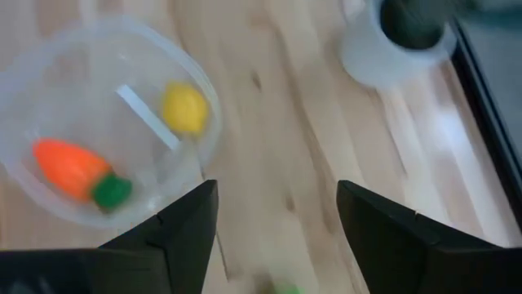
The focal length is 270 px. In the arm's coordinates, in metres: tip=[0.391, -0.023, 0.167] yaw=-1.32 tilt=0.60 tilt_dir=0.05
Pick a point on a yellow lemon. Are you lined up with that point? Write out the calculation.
Yellow lemon: at (185, 107)
Where the gripper would land, going straight down: (247, 200)
Offset right in the image ≈ -0.062 m
Offset up in the image ≈ 0.083 m
Image right, in the arm's axes = (cos(yaw), sin(yaw)) = (cos(-1.32), sin(-1.32)) = (0.248, -0.969)
Image up, in the arm's axes = (-sin(yaw), cos(yaw)) = (0.969, 0.248)
Move = offset right × image right + offset up × image up = -0.062 × (0.248, -0.969) + 0.083 × (0.969, 0.248) = (0.065, 0.081) m
Goal = tip + move = (0.391, -0.023) + (0.065, 0.081) = (0.456, 0.058) m
Distance to move = √(0.065² + 0.081²) = 0.104 m
Lined up (within 0.02 m)? 0.104 ≥ 0.02, so no
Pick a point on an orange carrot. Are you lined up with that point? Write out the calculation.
Orange carrot: at (69, 167)
Where the gripper would land, going straight down: (247, 200)
Offset right in the image ≈ -0.153 m
Offset up in the image ≈ 0.026 m
Image right, in the arm's axes = (cos(yaw), sin(yaw)) = (cos(-1.32), sin(-1.32)) = (0.248, -0.969)
Image up, in the arm's axes = (-sin(yaw), cos(yaw)) = (0.969, 0.248)
Move = offset right × image right + offset up × image up = -0.153 × (0.248, -0.969) + 0.026 × (0.969, 0.248) = (-0.013, 0.155) m
Goal = tip + move = (0.391, -0.023) + (-0.013, 0.155) = (0.378, 0.132) m
Distance to move = √((-0.013)² + 0.155²) = 0.156 m
Lined up (within 0.02 m)? 0.156 ≥ 0.02, so no
